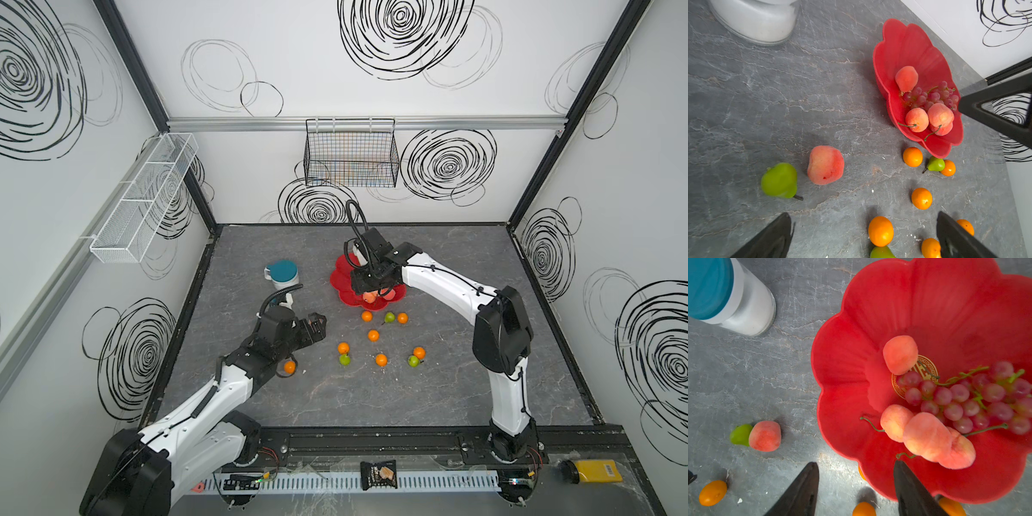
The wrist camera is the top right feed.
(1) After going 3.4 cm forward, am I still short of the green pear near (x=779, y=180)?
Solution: yes
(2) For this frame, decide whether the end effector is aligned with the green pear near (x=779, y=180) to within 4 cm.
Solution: no
